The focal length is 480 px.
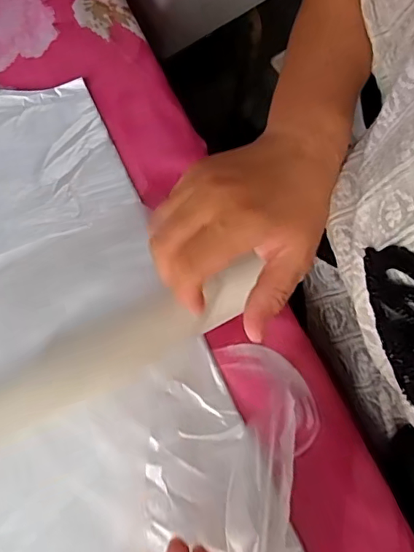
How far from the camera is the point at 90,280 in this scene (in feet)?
1.123

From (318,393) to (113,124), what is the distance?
0.865 feet

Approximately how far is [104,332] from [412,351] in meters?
0.187

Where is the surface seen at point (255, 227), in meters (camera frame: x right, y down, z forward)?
(0.023, -0.027, 0.247)

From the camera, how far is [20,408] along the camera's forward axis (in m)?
0.321

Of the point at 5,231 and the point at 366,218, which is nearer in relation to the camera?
the point at 366,218

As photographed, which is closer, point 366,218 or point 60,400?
point 366,218

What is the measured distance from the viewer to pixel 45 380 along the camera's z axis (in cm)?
32.7

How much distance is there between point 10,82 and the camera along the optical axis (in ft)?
1.271

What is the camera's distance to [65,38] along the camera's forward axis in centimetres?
40.6

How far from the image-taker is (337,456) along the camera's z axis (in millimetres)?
369

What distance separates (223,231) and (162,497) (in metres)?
0.192

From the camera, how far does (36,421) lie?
1.072 ft

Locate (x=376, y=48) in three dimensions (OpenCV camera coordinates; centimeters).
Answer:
(11.7, -15.9, 32.0)

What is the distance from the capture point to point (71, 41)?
40.6cm

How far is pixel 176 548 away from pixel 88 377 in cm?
10.6

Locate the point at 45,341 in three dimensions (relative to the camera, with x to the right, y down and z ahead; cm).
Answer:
(-11.0, 4.0, 33.3)

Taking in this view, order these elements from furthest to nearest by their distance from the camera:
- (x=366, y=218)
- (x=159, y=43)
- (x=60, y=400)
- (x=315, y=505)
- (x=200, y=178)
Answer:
(x=159, y=43) → (x=315, y=505) → (x=60, y=400) → (x=366, y=218) → (x=200, y=178)

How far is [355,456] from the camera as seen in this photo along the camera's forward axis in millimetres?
372

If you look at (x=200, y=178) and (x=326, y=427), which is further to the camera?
(x=326, y=427)

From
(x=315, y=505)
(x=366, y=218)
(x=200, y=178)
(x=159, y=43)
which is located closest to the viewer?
(x=200, y=178)

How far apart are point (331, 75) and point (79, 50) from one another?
0.238 metres

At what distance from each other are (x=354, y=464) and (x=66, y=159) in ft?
1.000
